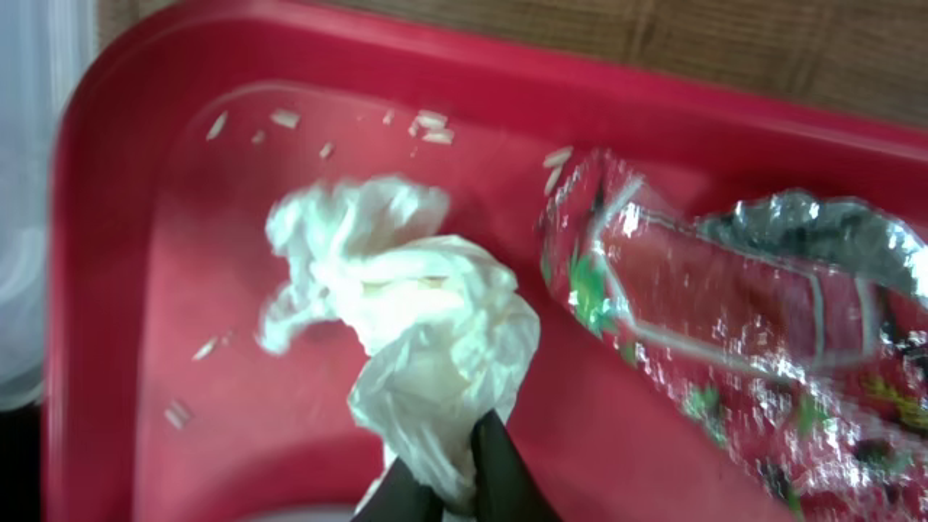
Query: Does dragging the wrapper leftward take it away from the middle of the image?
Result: no
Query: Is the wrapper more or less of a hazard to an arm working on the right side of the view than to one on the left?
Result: more
